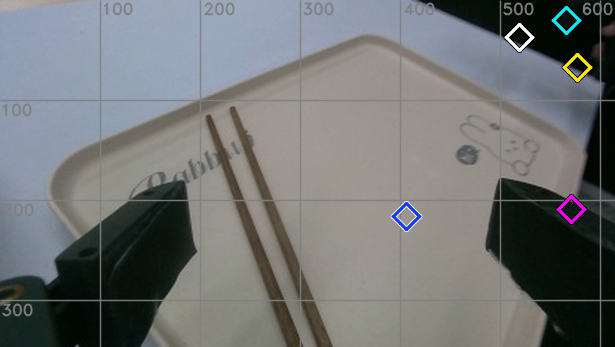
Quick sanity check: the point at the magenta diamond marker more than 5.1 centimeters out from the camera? yes
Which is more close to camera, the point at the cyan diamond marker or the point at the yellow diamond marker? The point at the cyan diamond marker is the nearer one.
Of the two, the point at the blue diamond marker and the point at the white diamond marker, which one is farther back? The point at the white diamond marker, by depth.
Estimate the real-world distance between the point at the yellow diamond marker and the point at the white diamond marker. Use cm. 9.5 centimeters or so.
